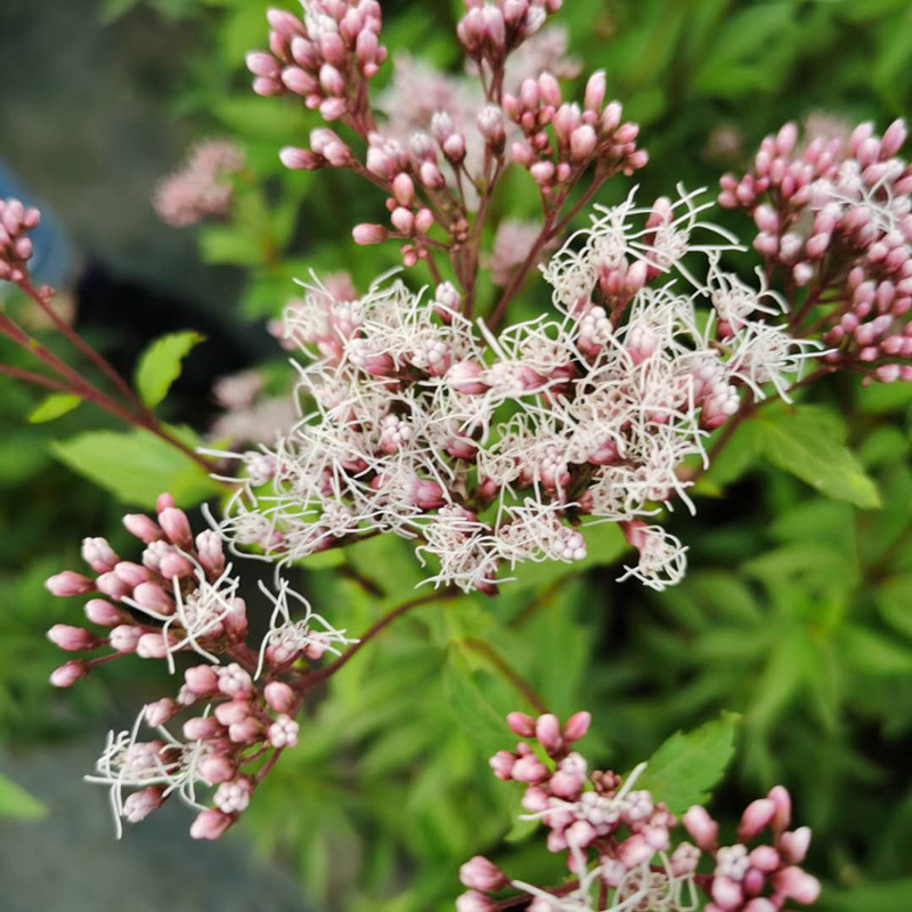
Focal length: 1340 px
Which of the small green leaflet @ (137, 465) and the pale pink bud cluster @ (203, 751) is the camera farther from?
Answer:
small green leaflet
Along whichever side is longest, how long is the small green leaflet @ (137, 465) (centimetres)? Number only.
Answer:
3
